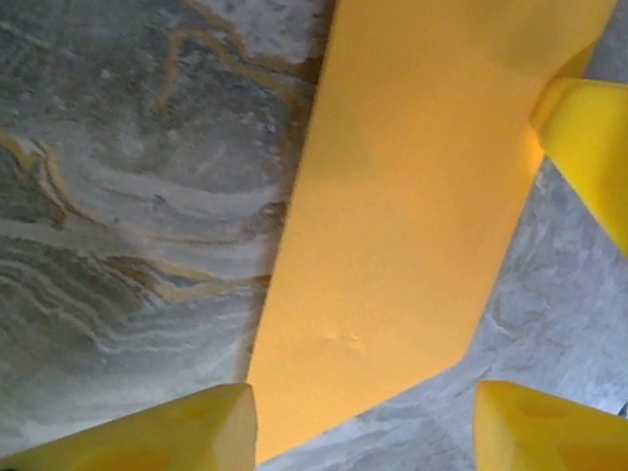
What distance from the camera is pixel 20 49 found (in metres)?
0.065

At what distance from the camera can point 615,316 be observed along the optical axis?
1.149 feet

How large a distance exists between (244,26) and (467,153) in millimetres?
73

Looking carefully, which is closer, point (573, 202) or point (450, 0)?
point (450, 0)

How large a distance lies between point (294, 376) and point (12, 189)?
0.270 feet

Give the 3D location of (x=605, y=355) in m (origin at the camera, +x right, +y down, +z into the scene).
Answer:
(0.208, 0.085, 0.393)

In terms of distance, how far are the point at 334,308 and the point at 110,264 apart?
5.9 centimetres

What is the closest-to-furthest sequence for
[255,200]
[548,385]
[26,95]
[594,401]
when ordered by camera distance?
[26,95]
[255,200]
[548,385]
[594,401]

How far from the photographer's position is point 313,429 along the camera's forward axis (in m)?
0.155

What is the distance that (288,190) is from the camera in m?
0.104

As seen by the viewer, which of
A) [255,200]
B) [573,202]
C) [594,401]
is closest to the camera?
[255,200]

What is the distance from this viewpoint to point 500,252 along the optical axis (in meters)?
0.179

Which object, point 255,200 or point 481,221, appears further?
point 481,221

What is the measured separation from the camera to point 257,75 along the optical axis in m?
0.087

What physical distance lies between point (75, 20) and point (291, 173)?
45 mm

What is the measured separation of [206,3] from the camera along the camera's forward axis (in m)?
0.076

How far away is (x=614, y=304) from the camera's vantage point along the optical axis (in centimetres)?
33.0

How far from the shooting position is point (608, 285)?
0.983 feet

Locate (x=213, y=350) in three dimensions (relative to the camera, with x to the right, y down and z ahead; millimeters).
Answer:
(-20, 23, 115)

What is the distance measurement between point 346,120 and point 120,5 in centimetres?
4.7

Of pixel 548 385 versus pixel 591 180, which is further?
pixel 548 385

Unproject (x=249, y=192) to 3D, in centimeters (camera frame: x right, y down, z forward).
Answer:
(-1.1, -0.8, 9.9)
